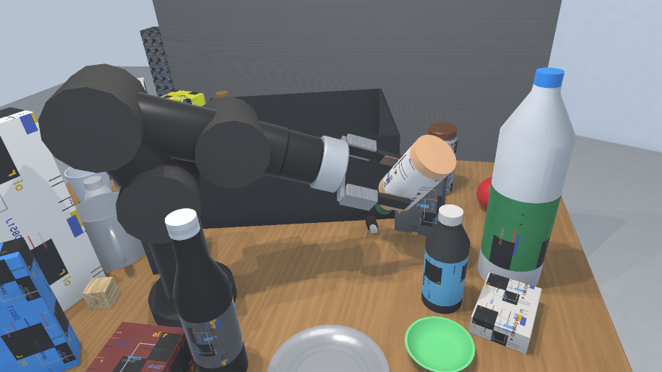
Distance of the block at <101, 293> from the lens? Round it. approximately 0.61 m
What's the range from the camera to the bottle at <418, 171>? Round it. approximately 0.55 m
How far back from the lens is the point at <381, 126>? Round it. approximately 0.91 m
At what distance from the camera does the point at <249, 290> appear? Round it. approximately 0.64 m
How much distance separates the camera from the point at <4, 255>? Round it. approximately 0.45 m
Quick one: depth of the point at <615, 334>? Round it. approximately 0.53 m
